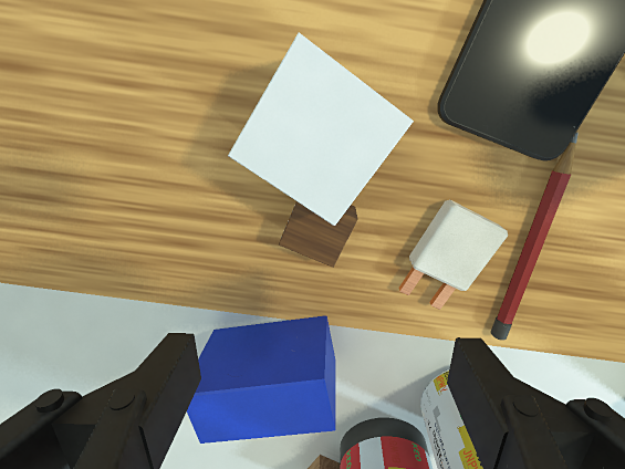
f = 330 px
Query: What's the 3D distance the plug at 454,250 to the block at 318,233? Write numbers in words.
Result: three inches
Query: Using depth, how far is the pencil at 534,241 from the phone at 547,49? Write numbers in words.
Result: four inches
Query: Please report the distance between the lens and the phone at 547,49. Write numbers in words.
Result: six inches
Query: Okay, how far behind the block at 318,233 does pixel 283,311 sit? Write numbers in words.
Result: two inches
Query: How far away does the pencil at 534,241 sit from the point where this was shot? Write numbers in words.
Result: seven inches
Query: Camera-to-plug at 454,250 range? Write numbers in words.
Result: seven inches
